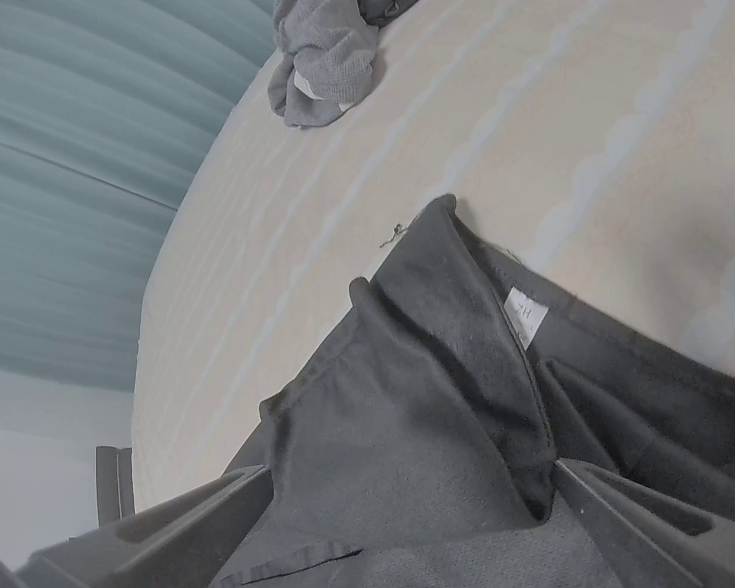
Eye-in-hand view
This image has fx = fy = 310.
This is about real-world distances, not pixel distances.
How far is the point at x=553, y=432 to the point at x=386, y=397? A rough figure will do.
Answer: 8 cm
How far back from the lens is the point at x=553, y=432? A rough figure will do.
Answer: 9 cm
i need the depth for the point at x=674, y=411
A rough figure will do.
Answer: 7 cm
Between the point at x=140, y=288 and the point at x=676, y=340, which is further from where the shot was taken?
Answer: the point at x=140, y=288
